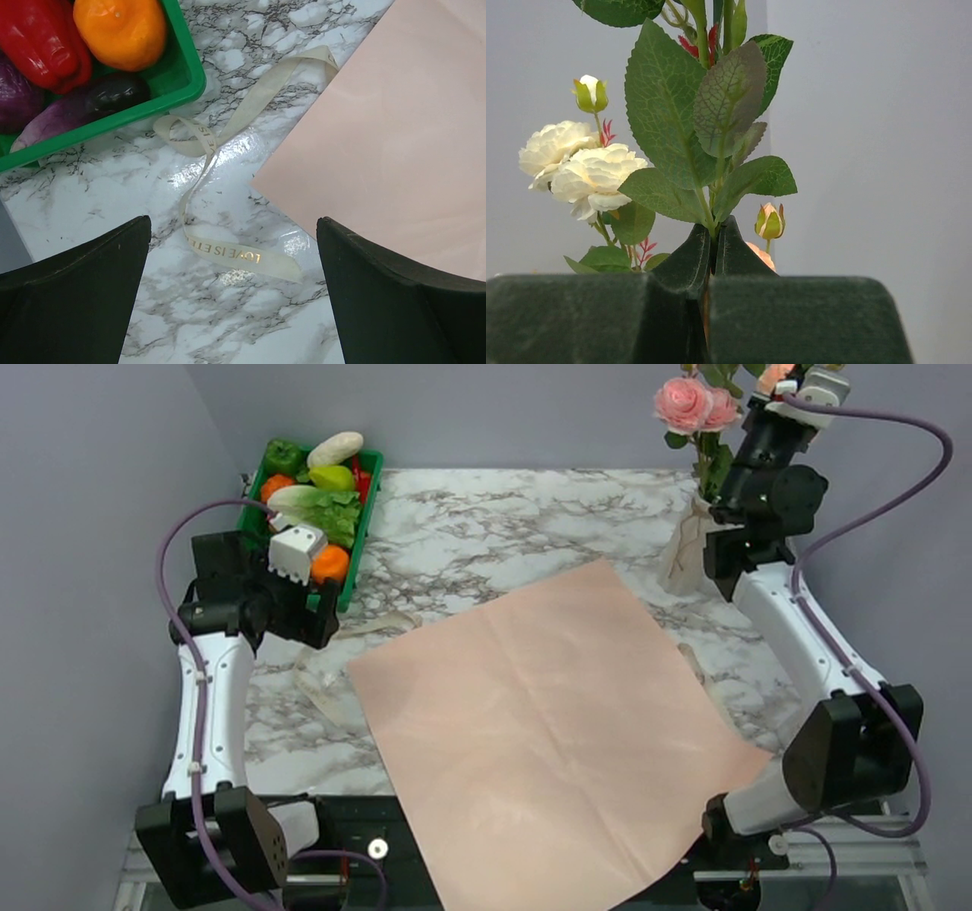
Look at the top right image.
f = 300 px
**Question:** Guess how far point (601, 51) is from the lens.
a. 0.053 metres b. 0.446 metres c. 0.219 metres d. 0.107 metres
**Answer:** b. 0.446 metres

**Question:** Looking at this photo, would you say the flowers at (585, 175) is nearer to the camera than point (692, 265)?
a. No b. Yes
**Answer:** a. No

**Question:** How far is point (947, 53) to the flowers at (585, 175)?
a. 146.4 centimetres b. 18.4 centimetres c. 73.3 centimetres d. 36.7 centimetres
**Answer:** d. 36.7 centimetres

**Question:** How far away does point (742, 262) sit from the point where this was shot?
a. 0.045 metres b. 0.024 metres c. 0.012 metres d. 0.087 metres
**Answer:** d. 0.087 metres

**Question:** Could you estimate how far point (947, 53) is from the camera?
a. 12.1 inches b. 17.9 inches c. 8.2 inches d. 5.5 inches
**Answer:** a. 12.1 inches

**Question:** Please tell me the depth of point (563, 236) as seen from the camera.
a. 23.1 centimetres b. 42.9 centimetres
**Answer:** b. 42.9 centimetres

